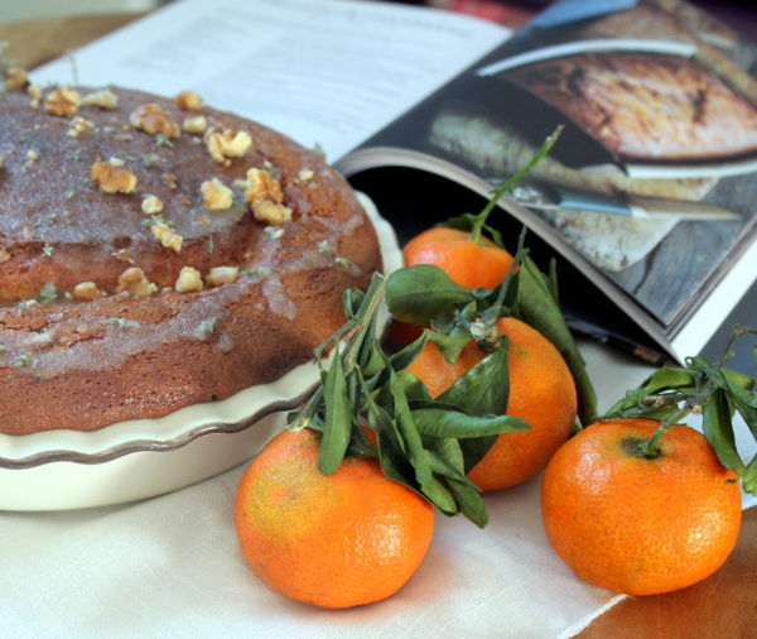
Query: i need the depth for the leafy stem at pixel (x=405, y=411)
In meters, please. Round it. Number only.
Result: 0.41
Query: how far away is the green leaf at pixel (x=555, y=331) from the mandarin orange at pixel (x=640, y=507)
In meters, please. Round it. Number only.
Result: 0.09
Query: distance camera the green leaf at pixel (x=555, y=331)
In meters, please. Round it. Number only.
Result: 0.48
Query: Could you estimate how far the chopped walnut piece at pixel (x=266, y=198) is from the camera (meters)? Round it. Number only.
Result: 0.51
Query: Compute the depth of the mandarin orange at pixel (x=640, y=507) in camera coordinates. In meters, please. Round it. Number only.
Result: 0.41
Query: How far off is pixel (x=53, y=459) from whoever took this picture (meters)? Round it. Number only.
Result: 0.43
